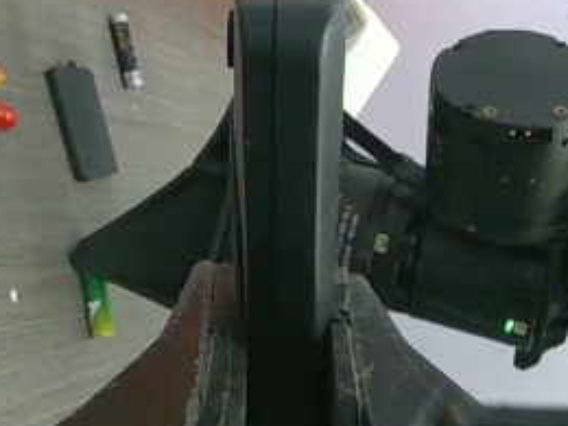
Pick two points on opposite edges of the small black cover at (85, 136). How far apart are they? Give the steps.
Real span ~ 5.8 cm
Edges: (66, 65), (97, 178)
Apparent span = sqrt((97 - 66)**2 + (178 - 65)**2) = 117 px
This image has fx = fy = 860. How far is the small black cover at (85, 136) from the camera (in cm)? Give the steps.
Distance = focal length * real span / apparent span = 860 * 5.8 / 117 = 42.6 cm
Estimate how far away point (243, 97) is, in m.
0.092
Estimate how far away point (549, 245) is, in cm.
31.0
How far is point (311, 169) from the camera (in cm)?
9.6
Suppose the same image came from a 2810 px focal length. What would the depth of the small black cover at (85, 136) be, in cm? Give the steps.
Distance = focal length * real span / apparent span = 2810 * 5.8 / 117 = 139.3 cm
